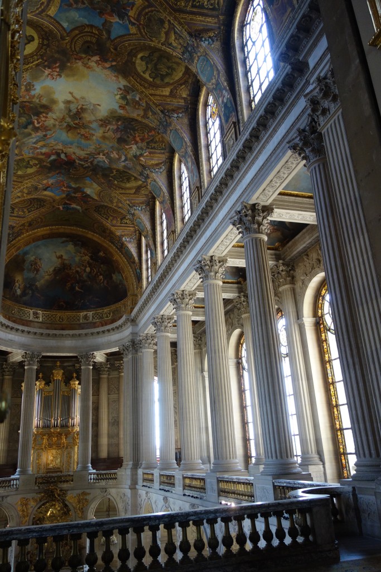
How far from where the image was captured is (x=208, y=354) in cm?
1492

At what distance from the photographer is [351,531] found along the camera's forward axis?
6918mm

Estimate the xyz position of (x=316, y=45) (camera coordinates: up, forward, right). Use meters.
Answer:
(4.48, 8.91, 2.34)

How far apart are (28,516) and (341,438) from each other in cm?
1692

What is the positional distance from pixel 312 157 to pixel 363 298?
3311mm

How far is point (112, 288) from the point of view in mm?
28828

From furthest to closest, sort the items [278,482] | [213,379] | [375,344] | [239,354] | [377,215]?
1. [239,354]
2. [213,379]
3. [278,482]
4. [375,344]
5. [377,215]

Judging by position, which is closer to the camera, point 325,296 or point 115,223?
point 325,296

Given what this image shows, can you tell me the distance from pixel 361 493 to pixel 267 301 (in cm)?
555

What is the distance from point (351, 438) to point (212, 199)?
27.9 ft

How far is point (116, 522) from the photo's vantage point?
505cm

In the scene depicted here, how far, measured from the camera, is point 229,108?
13.6m

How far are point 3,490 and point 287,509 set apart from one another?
21.8 meters

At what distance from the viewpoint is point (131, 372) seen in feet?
82.5

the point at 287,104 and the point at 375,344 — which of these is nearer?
the point at 375,344

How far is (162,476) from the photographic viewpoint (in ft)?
62.4

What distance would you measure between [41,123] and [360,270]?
16297 millimetres

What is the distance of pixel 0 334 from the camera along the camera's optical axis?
25375mm

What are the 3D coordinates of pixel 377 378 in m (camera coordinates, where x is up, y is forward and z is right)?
(-1.29, 6.70, 2.63)

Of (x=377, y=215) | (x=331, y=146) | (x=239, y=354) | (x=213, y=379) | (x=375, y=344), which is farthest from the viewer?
(x=239, y=354)

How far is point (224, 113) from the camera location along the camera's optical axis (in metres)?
14.0

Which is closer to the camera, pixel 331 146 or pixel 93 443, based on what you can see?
pixel 331 146

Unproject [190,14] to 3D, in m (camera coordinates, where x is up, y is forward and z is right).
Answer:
(7.79, 13.74, 0.00)
